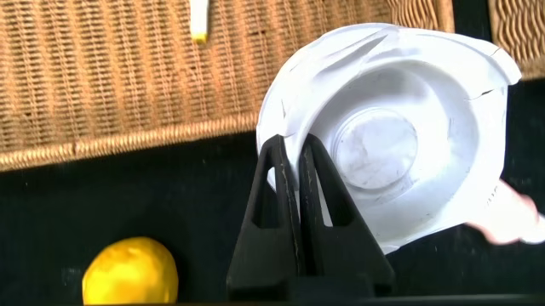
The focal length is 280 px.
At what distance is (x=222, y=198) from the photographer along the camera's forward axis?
25.2 centimetres

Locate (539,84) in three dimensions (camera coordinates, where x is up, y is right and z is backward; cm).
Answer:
(6.7, 27.0, -27.0)

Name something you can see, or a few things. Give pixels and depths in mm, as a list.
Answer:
- white marker (198,20): 231 mm

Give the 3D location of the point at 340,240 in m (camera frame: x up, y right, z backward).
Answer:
(-0.022, 0.018, -0.069)

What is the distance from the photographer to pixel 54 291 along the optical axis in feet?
0.797

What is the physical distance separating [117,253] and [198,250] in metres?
0.068

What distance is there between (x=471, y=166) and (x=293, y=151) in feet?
0.270

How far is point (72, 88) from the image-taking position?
0.775 ft

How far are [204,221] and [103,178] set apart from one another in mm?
99

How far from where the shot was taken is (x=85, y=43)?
23.6 cm

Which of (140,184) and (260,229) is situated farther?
(140,184)

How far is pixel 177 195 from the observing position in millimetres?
249

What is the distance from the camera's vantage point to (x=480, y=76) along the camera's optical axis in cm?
11.0

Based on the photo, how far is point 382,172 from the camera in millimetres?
131

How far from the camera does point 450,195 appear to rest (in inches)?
4.86

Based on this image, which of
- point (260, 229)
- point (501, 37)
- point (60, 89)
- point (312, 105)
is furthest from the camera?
point (501, 37)

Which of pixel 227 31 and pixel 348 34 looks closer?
pixel 348 34

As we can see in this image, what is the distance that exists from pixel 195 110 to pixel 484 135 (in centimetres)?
20.4
